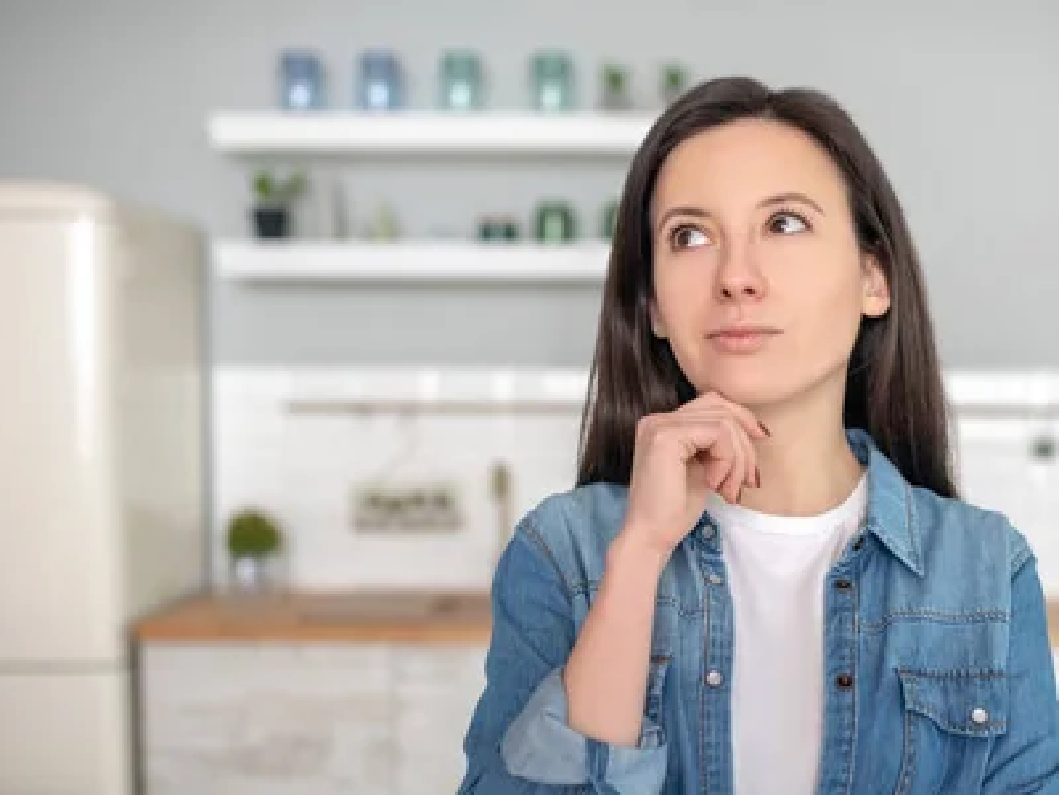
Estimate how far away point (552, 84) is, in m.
3.51
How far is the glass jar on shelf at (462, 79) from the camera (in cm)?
351.8
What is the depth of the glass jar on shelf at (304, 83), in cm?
352.0
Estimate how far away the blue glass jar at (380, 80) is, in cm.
351.4
